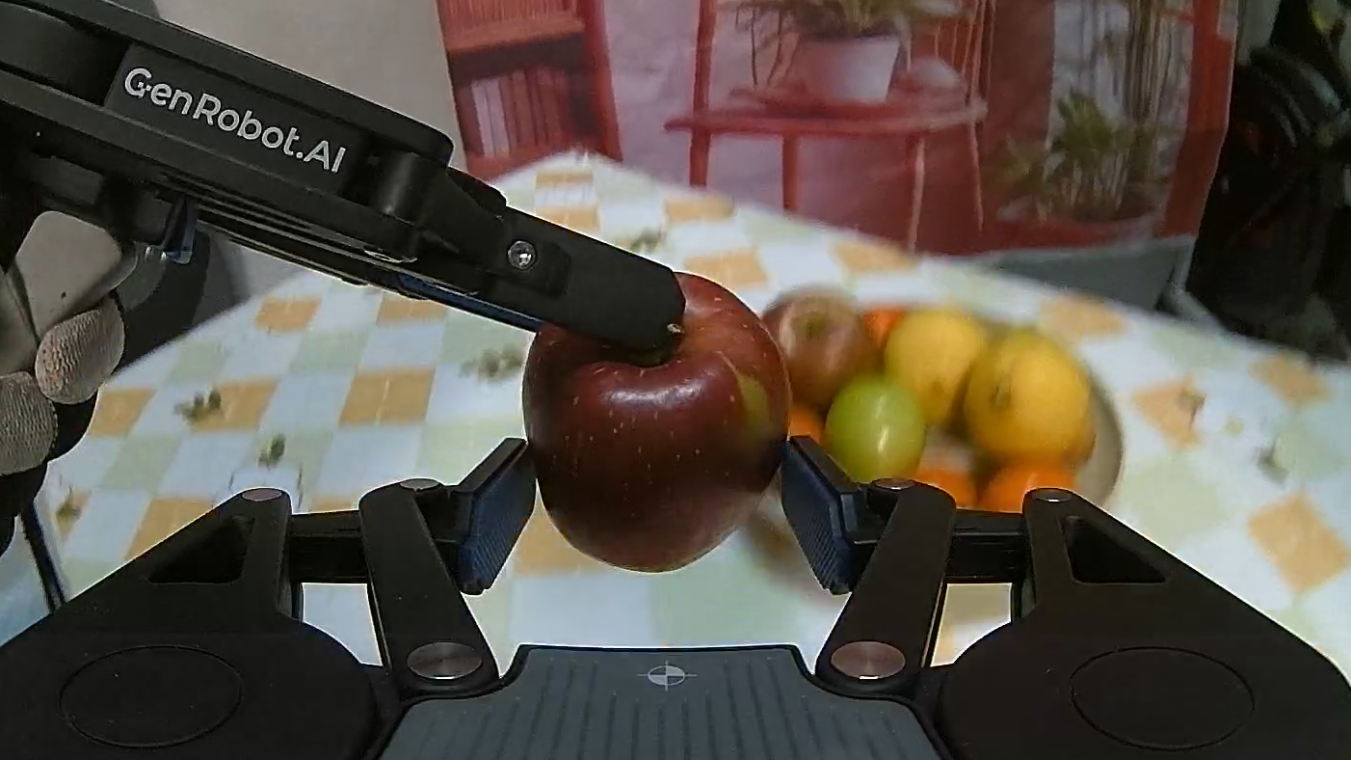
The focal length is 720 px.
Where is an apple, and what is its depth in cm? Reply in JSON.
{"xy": [655, 457], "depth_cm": 11.9}
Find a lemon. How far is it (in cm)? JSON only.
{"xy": [1025, 392], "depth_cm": 26.1}
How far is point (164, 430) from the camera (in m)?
0.379
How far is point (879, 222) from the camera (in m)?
1.028
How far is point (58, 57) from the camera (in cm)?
6.6
